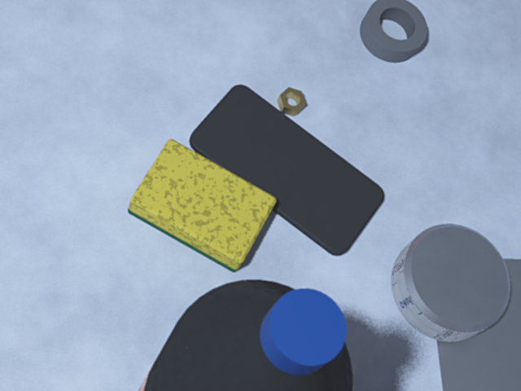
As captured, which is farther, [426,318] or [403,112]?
[403,112]

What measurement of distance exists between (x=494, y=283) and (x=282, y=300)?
380mm

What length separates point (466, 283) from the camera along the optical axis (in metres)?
0.688

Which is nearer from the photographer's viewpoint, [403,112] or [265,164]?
[265,164]

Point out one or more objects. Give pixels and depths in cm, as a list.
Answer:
- sponge (201, 205): 67.4 cm
- can (450, 283): 68.5 cm

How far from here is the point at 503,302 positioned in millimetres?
689

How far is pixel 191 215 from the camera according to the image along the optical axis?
66.9cm

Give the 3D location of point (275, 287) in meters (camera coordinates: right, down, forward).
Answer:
(0.007, 0.042, 0.420)

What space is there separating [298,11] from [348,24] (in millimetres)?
45

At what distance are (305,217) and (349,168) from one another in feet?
0.193

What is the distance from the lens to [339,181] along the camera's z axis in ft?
2.388

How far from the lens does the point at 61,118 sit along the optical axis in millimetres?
703

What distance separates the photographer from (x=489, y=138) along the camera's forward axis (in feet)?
2.585

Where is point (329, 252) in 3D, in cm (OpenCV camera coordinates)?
(5.2, 4.4, 70.8)

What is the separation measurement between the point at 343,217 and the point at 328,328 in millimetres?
368

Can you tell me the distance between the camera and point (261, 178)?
71.3cm

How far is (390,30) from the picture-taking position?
2.651 feet
